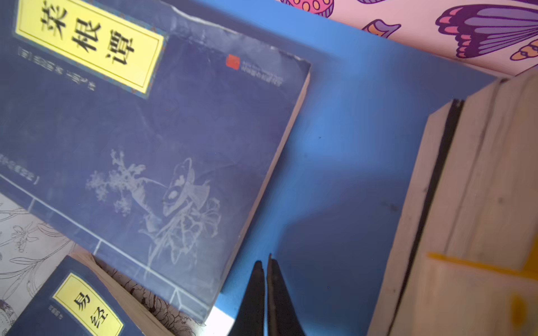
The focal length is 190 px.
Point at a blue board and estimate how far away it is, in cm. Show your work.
Pixel: (349, 121)
Edge pixels: (257, 260), (338, 23)
Size in pixels = √((338 − 257)² + (260 − 23)²) = 250 px
Real size ≈ 16.6 cm
Depth = focal length × real size ÷ size in pixels = 190 × 16.6 ÷ 250 = 12.6 cm
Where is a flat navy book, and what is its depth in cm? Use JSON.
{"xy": [146, 131], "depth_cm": 10.6}
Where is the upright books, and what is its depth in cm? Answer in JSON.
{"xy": [480, 174], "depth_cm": 7.4}
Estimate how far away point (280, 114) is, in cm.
9.9
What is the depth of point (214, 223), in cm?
9.6
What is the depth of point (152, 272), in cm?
9.7
